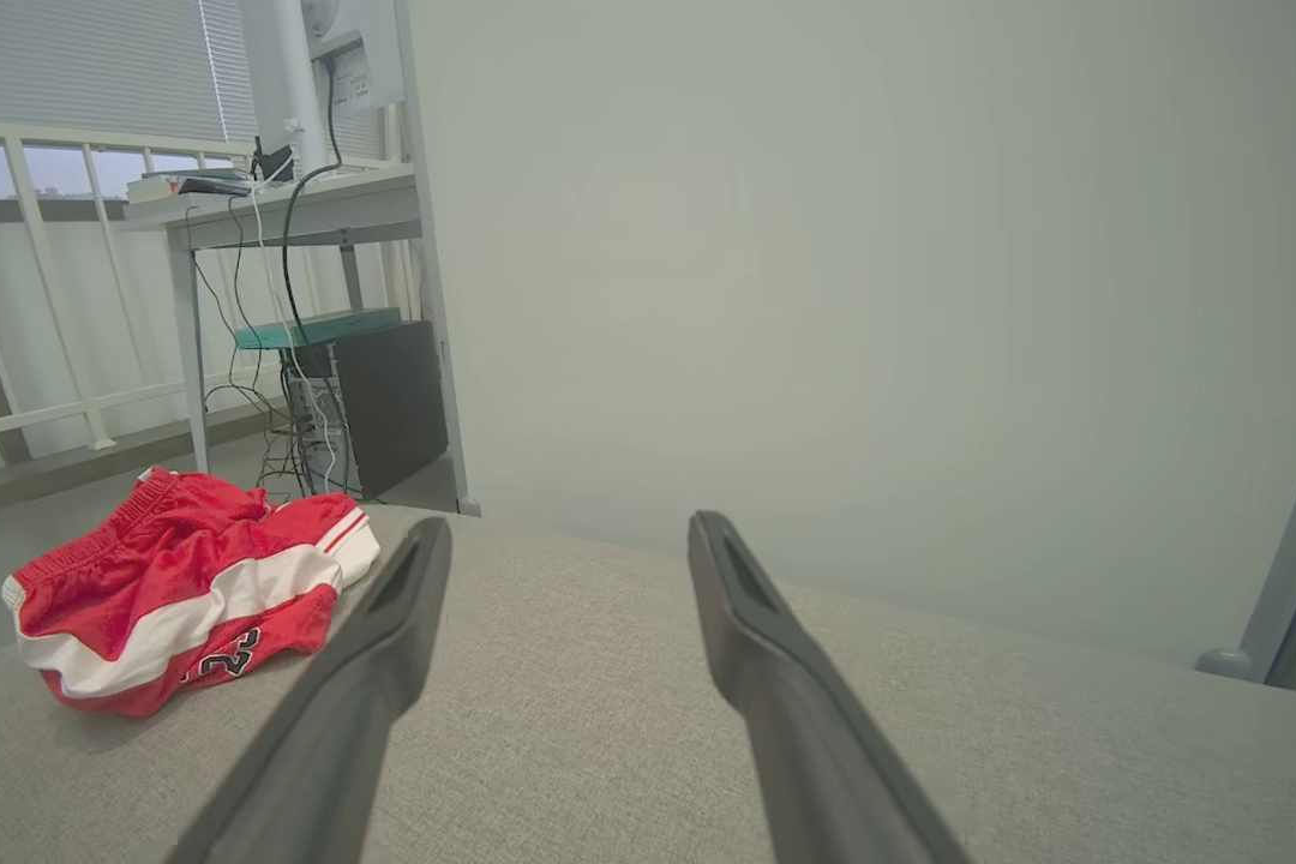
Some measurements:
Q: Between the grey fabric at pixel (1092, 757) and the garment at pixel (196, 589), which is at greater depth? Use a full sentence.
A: Comparing the garment at pixel (196, 589) and the grey fabric at pixel (1092, 757), the more distant object is the garment.
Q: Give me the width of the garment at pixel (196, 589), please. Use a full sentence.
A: The garment at pixel (196, 589) has a width of 24.8 cm.
